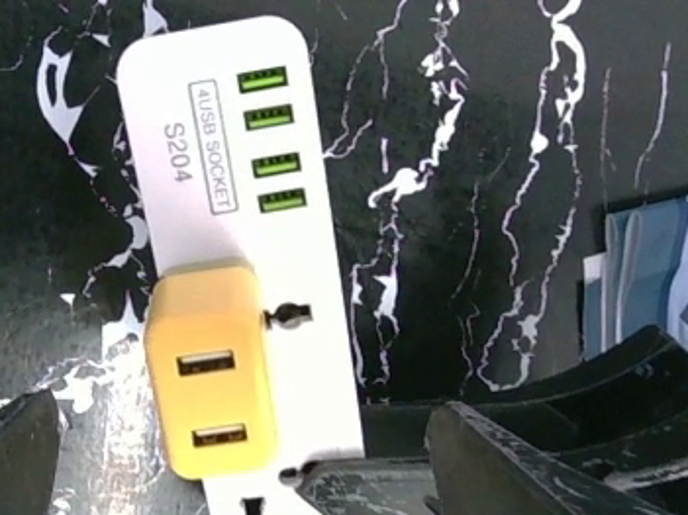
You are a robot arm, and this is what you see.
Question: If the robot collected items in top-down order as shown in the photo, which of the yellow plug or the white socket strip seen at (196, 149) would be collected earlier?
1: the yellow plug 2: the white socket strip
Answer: 2: the white socket strip

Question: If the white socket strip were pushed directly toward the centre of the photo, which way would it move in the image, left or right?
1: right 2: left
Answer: 1: right

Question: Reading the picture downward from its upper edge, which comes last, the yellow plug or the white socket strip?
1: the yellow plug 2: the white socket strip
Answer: 1: the yellow plug

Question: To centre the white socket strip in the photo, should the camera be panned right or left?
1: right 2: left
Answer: 2: left

